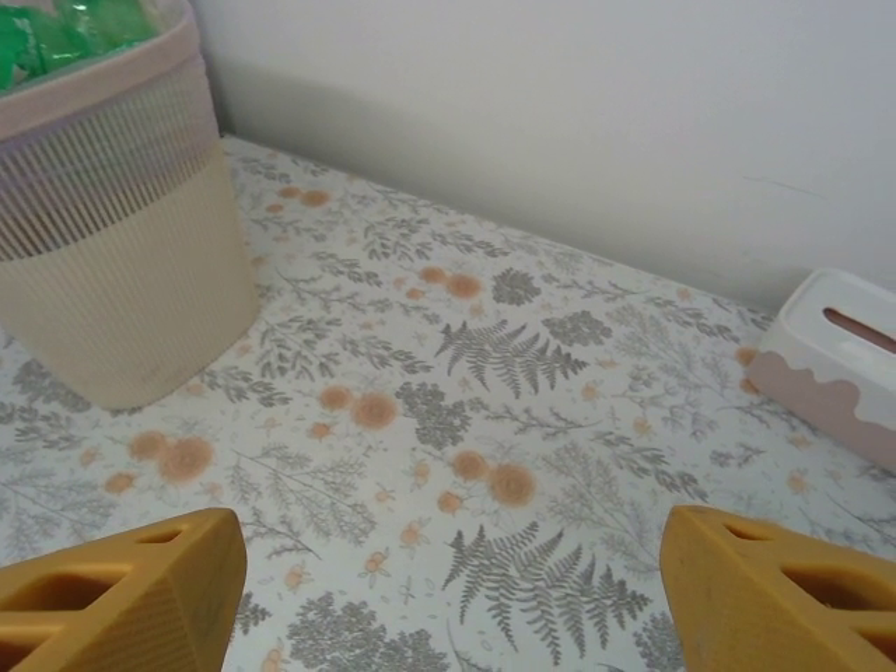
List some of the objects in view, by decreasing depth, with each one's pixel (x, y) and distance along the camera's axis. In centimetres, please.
- white tissue box: [828, 356], 47.5 cm
- beige plastic basket: [125, 269], 42.3 cm

